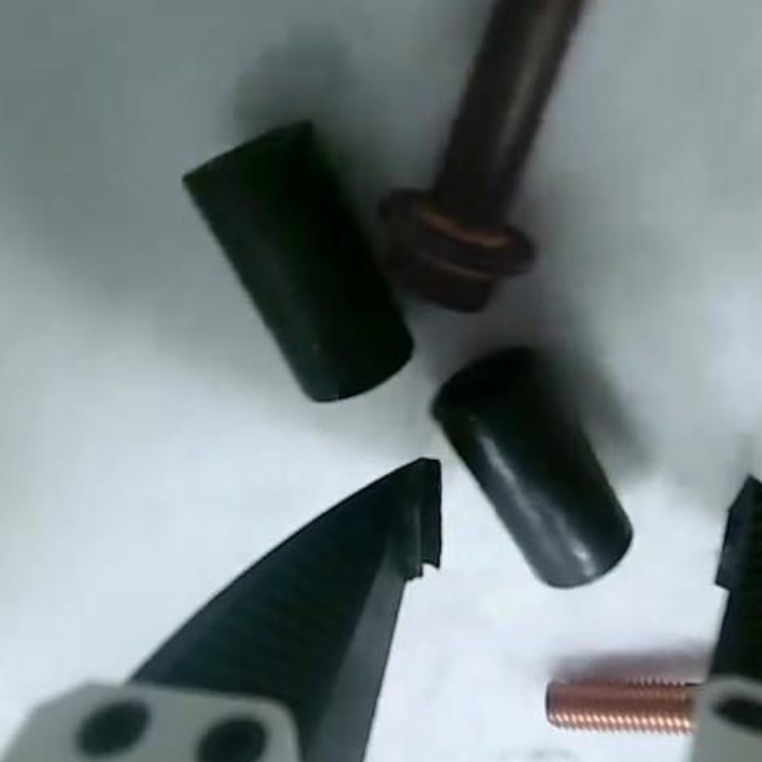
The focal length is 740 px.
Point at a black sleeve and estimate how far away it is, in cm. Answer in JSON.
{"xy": [532, 463], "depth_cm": 11.0}
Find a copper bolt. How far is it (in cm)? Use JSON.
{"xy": [479, 138], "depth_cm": 9.3}
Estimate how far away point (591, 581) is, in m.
0.117
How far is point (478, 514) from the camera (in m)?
0.134
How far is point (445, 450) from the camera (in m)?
0.128
